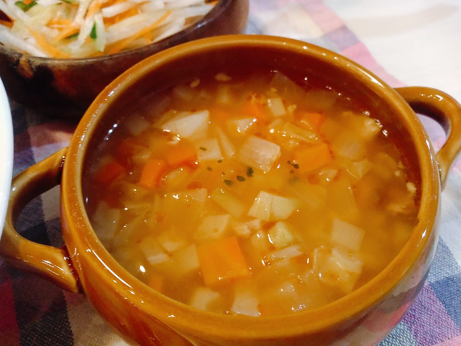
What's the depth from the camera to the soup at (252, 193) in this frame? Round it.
0.22 m

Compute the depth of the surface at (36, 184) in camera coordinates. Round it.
0.20 m

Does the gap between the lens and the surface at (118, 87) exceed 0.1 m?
Yes

